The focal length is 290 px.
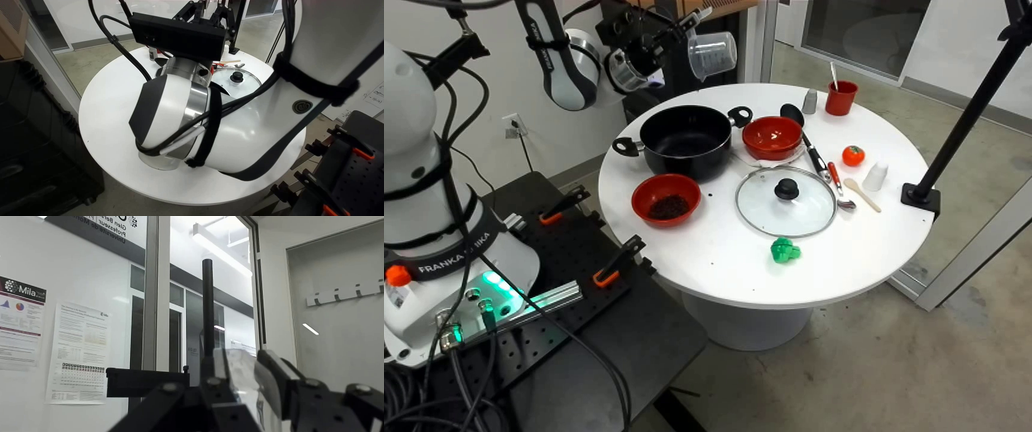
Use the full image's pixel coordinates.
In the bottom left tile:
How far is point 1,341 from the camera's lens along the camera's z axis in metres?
2.04

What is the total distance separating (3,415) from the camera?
6.459 ft

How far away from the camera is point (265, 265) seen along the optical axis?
94.67 inches

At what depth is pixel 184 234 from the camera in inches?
147.50

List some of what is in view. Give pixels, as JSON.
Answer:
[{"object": "measuring cup", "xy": [244, 375]}]

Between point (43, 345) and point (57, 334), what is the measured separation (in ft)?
0.50

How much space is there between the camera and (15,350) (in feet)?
6.93

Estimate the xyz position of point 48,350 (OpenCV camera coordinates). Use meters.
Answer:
(-1.139, 0.208, 2.302)

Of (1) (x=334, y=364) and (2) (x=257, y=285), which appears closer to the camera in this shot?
(1) (x=334, y=364)

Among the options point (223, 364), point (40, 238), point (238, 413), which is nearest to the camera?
point (238, 413)

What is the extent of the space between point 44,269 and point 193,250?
6.482 ft

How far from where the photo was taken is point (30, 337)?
2210 millimetres

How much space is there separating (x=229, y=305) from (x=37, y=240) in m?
2.78

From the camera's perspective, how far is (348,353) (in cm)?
187.1

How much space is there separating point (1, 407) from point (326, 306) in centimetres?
233.4

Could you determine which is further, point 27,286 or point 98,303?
point 98,303

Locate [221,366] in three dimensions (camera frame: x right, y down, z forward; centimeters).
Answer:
(1.4, 2.1, 14.2)

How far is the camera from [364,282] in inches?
74.19
